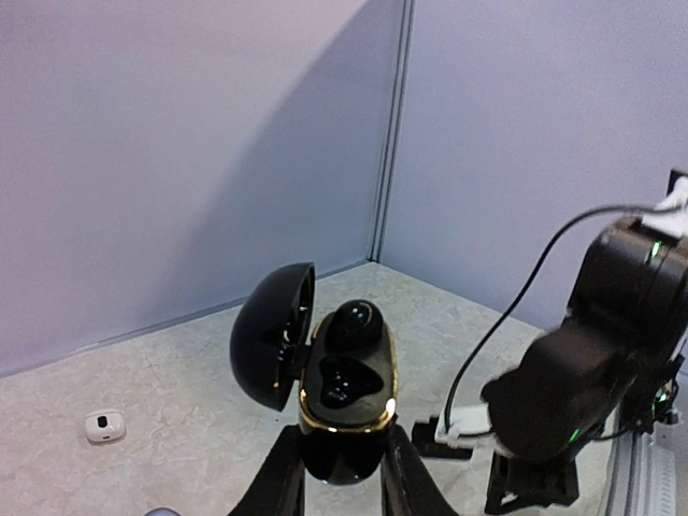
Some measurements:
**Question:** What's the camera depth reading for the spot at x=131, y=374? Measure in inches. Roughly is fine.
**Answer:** about 18 in

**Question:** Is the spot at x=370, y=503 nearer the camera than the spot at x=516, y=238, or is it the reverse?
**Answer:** the spot at x=370, y=503

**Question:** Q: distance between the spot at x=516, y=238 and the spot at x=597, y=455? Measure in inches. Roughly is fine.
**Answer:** about 22 in

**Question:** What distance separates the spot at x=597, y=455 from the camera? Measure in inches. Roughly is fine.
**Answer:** about 15 in

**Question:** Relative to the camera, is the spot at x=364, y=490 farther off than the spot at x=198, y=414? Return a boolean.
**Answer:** false

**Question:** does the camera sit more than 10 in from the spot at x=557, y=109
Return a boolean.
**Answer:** true

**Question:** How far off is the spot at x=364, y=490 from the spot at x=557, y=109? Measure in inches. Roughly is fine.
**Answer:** about 32 in

